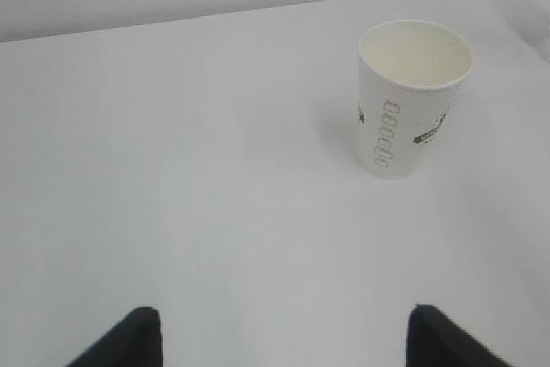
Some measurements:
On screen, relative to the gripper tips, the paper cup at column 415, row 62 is higher.
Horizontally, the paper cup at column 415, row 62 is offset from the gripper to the right.
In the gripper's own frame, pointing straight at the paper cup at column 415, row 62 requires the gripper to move up.
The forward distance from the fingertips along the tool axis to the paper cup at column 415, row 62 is 35.5 centimeters.
